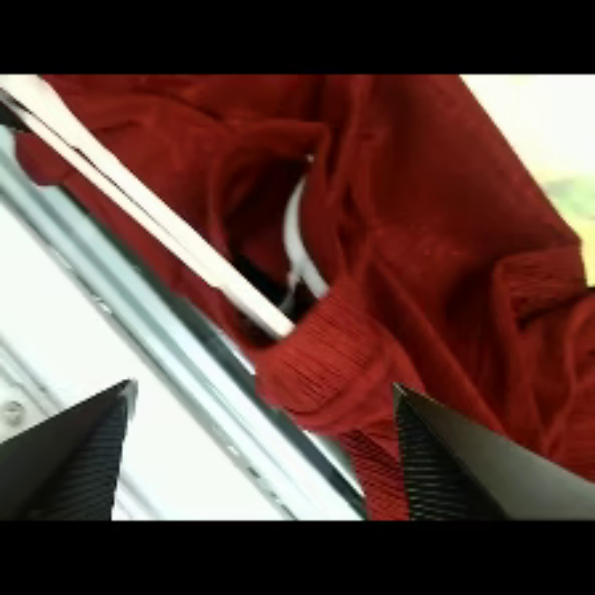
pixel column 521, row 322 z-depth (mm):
413
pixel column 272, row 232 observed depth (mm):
434
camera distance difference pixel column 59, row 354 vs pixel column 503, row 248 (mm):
74
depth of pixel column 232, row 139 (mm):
412
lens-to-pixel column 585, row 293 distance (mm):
404
